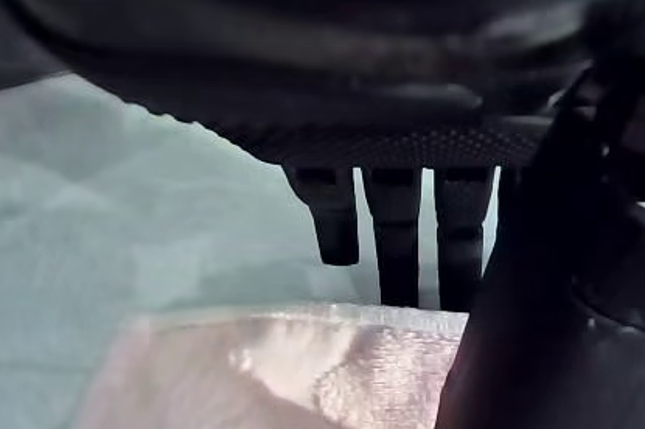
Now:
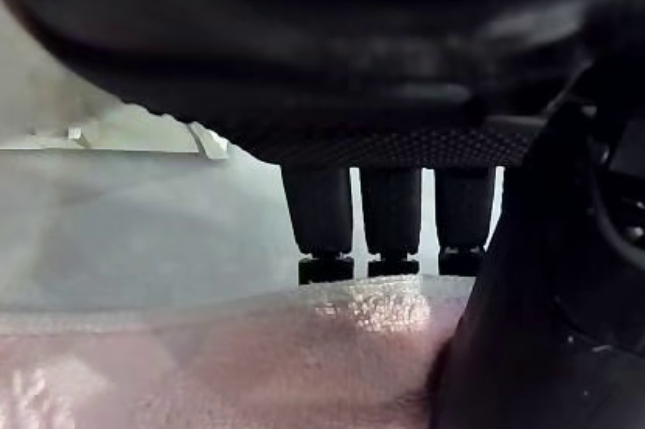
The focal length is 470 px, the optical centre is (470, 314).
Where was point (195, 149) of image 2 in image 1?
hidden
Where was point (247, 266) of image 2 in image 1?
hidden
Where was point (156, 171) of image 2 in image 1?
hidden
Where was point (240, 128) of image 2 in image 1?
on the gripper
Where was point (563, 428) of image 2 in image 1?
on the gripper
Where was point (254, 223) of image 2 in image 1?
hidden
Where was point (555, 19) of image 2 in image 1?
on the gripper
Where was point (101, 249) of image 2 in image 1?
hidden
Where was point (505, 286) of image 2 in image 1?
on the gripper
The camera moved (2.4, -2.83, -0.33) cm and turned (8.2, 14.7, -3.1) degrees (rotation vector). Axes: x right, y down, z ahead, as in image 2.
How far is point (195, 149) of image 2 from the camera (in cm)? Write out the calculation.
Match in image 1: hidden, so can't triangulate
Depth by eye: about 22.5 cm
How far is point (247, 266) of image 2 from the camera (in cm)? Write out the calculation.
Match in image 1: hidden, so can't triangulate
Depth by eye: about 21.3 cm
